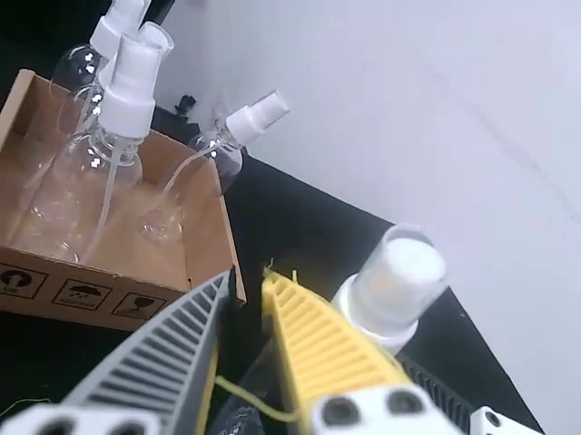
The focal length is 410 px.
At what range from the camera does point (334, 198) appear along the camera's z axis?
0.648 m

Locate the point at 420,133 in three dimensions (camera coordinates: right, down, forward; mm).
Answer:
(320, -180, 943)

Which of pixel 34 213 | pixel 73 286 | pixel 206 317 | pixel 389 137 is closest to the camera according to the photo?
pixel 206 317

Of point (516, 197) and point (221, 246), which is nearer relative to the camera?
point (221, 246)

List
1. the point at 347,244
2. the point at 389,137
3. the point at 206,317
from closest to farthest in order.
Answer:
the point at 206,317
the point at 347,244
the point at 389,137

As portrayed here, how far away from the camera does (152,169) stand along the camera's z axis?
0.352 metres

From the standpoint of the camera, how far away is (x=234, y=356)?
0.299 metres

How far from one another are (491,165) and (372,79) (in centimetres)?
35.7

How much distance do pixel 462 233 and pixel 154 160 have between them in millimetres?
734

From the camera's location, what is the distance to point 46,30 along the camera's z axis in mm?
509

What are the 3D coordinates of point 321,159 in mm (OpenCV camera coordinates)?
(112, -147, 1125)

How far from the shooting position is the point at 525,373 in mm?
794

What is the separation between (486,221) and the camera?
85.8 centimetres

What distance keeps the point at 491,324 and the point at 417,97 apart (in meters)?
0.517

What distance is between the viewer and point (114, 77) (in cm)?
18.3

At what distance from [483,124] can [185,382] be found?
0.914m

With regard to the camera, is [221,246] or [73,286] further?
[221,246]

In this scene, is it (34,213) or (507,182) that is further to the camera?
(507,182)

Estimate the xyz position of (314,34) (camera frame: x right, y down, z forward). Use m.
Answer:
(0.094, -0.492, 1.143)

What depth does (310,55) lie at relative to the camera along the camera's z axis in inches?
45.32

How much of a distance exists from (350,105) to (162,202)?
2.668 ft

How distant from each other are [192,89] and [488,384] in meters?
1.290

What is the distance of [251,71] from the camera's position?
4.272 ft
